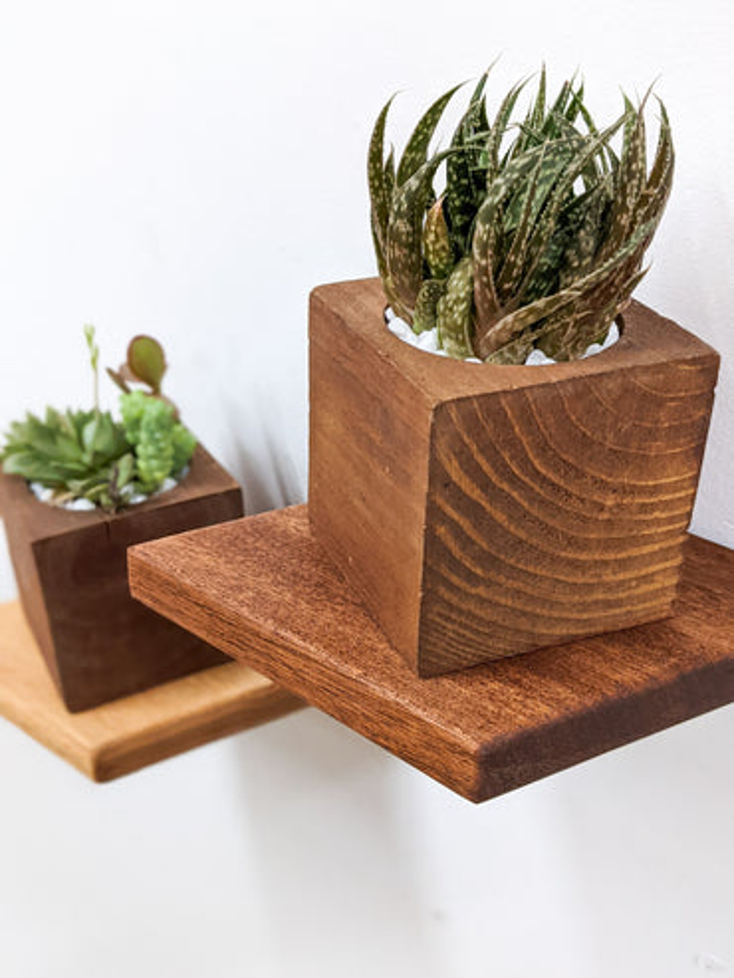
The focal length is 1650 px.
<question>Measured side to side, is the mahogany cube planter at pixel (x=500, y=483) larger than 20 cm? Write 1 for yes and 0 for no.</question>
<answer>0</answer>
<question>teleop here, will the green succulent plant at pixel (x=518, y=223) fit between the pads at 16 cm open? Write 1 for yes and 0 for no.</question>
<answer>1</answer>
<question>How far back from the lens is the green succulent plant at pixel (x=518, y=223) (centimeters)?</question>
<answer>46.8</answer>
